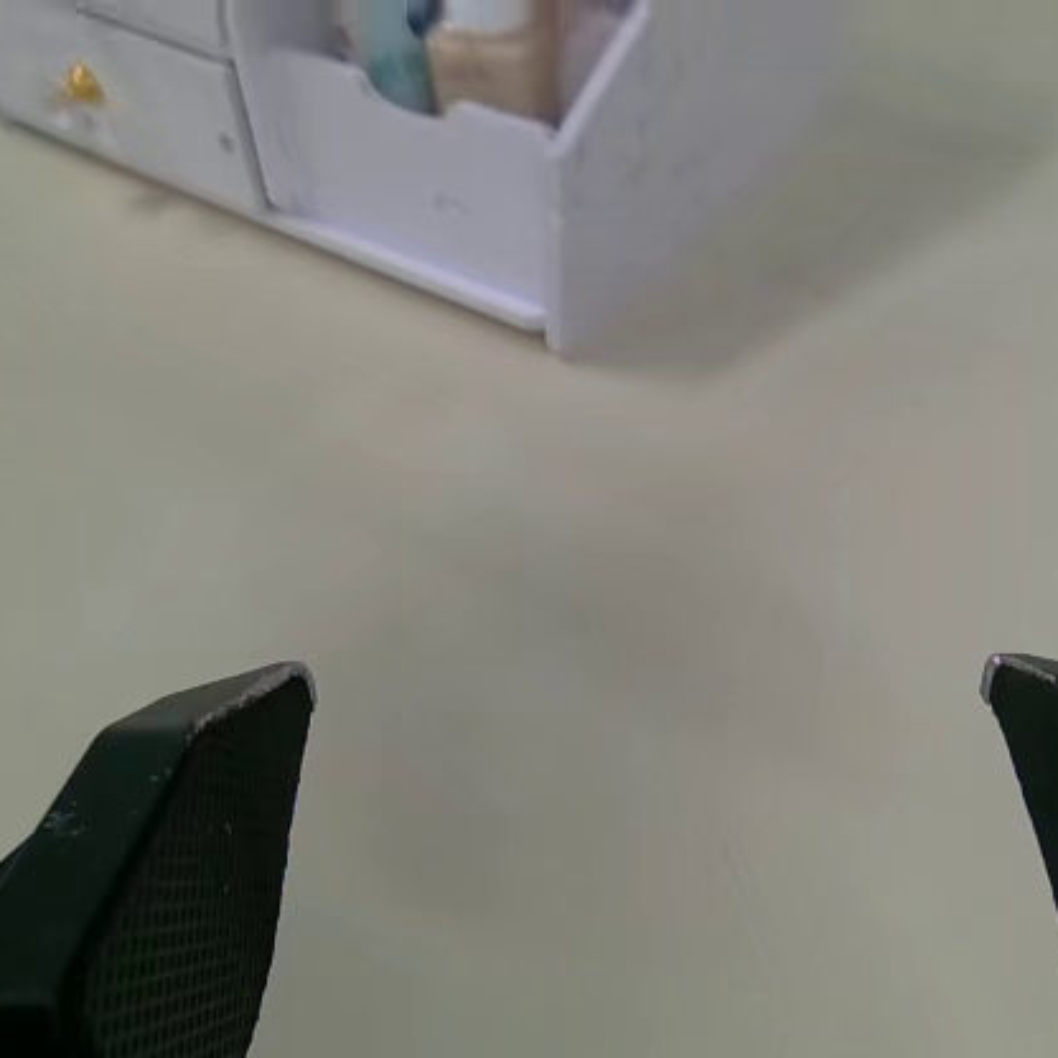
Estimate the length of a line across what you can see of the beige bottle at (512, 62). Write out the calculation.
Actual size ≈ 3.5 cm
Edge pixels: (431, 62), (558, 62)
Size in the image = 558 - 431 = 127 px
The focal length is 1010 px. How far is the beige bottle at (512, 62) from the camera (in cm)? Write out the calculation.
Depth = focal length · actual size / size in the image = 1010 · 3.5 / 127 = 27.8 cm
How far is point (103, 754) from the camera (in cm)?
7.1
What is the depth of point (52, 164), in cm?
37.9
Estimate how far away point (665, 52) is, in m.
0.271
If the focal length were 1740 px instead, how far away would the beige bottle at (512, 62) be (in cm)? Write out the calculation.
Depth = focal length · actual size / size in the image = 1740 · 3.5 / 127 = 48.0 cm
